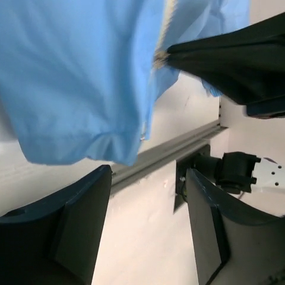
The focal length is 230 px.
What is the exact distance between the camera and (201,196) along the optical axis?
94 millimetres

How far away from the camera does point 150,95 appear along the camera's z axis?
5.81 inches

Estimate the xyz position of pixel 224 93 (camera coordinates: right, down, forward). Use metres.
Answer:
(0.064, -0.038, 0.178)

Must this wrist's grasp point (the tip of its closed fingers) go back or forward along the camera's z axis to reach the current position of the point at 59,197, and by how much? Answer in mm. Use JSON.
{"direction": "back", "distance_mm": 54}

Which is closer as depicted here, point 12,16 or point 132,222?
point 12,16

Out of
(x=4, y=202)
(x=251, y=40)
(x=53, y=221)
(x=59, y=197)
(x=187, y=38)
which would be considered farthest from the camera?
(x=4, y=202)

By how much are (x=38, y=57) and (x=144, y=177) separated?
0.919ft

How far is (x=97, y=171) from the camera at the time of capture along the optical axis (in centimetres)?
13.4

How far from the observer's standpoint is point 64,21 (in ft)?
0.46

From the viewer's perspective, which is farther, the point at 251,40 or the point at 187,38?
the point at 187,38

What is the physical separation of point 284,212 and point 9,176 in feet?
2.72

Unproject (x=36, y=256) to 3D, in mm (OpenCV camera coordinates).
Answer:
(-28, 31, 64)

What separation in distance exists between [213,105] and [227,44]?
1.777 feet

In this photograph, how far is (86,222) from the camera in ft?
0.34

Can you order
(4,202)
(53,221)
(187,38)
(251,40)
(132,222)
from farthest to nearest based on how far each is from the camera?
(132,222), (4,202), (187,38), (251,40), (53,221)

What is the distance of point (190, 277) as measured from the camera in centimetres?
70.0

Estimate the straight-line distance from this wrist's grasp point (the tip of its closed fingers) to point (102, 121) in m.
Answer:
0.04

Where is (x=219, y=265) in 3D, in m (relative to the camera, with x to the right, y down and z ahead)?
(0.023, 0.036, 0.067)

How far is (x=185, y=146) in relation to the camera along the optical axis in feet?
1.74

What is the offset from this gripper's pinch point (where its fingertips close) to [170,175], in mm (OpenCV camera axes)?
(55, 51, 329)

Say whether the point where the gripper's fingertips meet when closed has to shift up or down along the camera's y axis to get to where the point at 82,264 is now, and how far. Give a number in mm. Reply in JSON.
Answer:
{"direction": "down", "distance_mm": 33}

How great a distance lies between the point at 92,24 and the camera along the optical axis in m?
0.14

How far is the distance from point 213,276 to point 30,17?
0.16 m

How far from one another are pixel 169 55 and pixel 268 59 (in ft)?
0.20

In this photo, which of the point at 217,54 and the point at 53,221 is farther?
the point at 217,54

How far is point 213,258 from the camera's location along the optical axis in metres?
0.07
